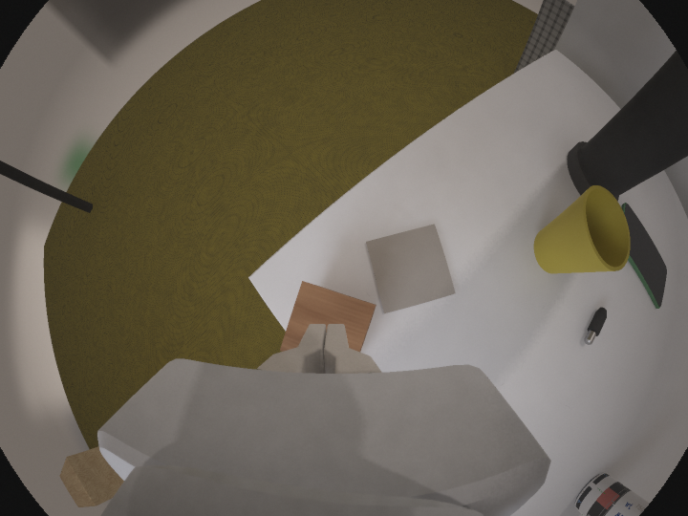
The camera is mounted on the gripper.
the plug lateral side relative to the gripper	right
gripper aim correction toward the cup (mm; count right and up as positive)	(+173, +56)
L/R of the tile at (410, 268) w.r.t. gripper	right
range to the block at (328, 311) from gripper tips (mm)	37
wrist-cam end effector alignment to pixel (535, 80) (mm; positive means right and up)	(+299, +291)
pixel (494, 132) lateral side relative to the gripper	right
